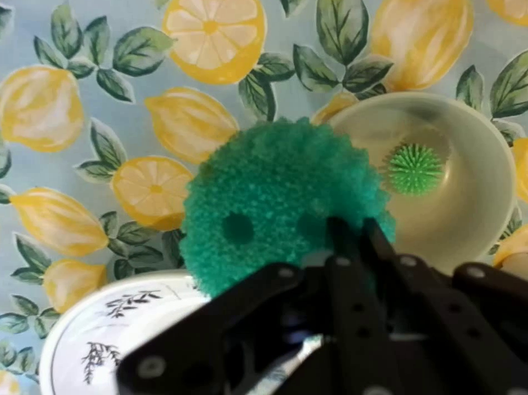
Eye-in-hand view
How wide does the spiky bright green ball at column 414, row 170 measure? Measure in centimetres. Approximately 4.3 centimetres
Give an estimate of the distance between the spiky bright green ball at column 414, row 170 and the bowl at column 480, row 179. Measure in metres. Approximately 0.048 metres
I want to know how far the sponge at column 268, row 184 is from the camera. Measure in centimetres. Approximately 16.5 centimetres
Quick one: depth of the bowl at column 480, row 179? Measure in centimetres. Approximately 30.5 centimetres
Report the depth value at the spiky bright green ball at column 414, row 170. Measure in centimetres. Approximately 31.7 centimetres
